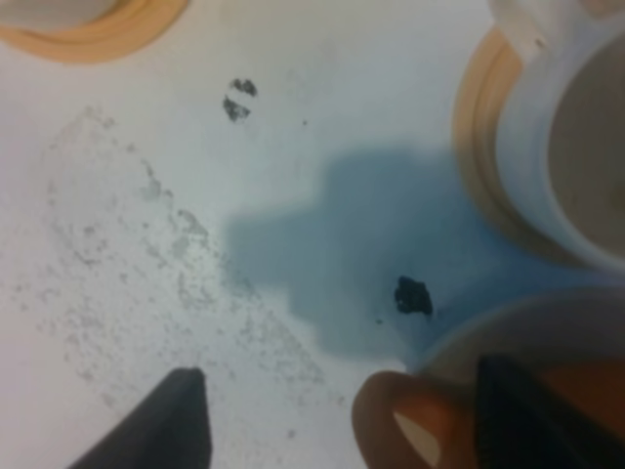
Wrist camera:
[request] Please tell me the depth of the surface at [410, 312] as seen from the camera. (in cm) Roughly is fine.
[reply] Approx. 17 centimetres
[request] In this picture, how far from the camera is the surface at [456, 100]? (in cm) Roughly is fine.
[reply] Approx. 15 centimetres
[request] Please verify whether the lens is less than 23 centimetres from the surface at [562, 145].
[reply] Yes
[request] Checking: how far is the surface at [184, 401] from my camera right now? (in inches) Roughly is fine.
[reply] Approx. 4 inches
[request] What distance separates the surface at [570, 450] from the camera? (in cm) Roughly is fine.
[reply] Approx. 8 centimetres
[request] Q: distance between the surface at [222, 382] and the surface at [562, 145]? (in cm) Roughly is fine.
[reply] Approx. 11 centimetres
